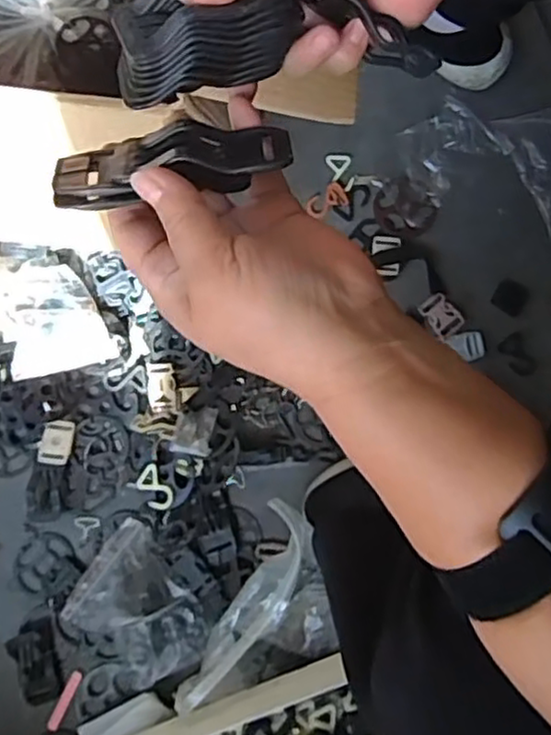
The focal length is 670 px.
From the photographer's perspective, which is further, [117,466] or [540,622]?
[117,466]

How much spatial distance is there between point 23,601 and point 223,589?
20.1 cm

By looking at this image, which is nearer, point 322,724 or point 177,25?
point 177,25

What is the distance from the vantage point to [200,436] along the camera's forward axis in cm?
73.1

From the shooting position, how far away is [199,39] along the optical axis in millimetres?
265

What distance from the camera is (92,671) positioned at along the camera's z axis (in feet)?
2.54

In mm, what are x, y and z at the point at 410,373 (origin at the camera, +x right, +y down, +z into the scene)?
(50, 1, 246)

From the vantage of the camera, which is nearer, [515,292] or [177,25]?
[177,25]

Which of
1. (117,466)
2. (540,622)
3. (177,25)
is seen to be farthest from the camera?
(117,466)

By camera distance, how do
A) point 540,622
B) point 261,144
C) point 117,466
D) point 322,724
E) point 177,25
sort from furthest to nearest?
point 117,466 > point 322,724 > point 261,144 > point 177,25 > point 540,622

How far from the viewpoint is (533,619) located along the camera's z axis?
236 millimetres

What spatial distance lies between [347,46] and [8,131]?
1.118 feet

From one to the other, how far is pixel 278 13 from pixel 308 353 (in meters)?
0.14

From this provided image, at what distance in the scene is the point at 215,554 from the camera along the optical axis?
2.436 feet

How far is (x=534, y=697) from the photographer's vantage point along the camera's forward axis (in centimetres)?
24.1

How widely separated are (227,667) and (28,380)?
0.33 meters

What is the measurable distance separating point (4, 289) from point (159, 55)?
55.2cm

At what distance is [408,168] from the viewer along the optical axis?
0.70m

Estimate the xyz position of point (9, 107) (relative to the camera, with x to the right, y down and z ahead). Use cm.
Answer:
(-19.6, -19.8, 50.8)

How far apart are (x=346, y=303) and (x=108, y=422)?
547 mm

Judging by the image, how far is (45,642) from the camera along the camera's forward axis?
0.78 meters

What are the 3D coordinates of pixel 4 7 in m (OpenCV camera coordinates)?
(-0.260, -0.348, 0.634)

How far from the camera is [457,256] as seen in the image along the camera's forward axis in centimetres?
69.9
